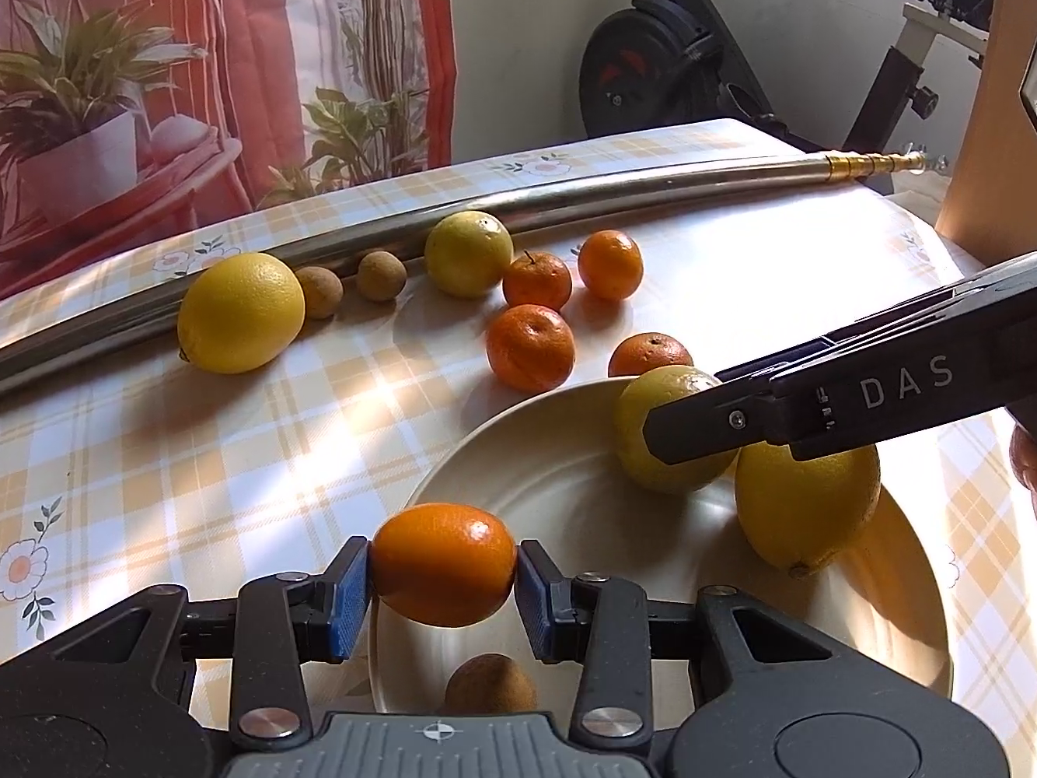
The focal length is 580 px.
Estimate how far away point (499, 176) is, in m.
0.425
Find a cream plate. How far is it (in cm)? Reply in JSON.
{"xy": [574, 509], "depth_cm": 20.3}
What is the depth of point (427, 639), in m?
0.163
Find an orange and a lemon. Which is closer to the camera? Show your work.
Orange: pixel (442, 562), depth ≈ 13.2 cm
Lemon: pixel (804, 501), depth ≈ 15.3 cm
Comparison: 13.2 < 15.3
Answer: orange
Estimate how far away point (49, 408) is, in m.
0.263
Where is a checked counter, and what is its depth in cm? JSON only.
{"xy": [139, 448], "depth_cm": 24.1}
